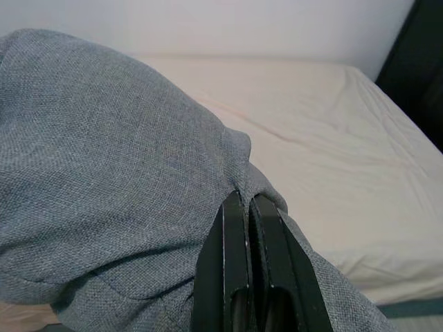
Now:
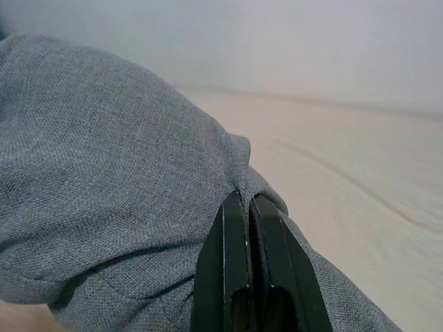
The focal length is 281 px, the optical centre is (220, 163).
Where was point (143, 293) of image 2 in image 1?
moved
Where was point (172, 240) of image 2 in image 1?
moved
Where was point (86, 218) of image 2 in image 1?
moved
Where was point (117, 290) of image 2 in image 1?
moved
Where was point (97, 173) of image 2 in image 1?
moved
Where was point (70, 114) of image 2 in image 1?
moved
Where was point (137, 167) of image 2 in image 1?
moved
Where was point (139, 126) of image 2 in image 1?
moved
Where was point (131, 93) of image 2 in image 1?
moved
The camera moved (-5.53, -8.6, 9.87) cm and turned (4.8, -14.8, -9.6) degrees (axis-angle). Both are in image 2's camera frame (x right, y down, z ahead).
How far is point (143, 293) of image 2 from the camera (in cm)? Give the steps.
Same point in image 1: it moved, so can't triangulate
Depth ≈ 8.9 cm
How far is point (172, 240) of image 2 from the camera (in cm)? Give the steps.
Same point in image 1: it moved, so can't triangulate
Depth ≈ 9.5 cm
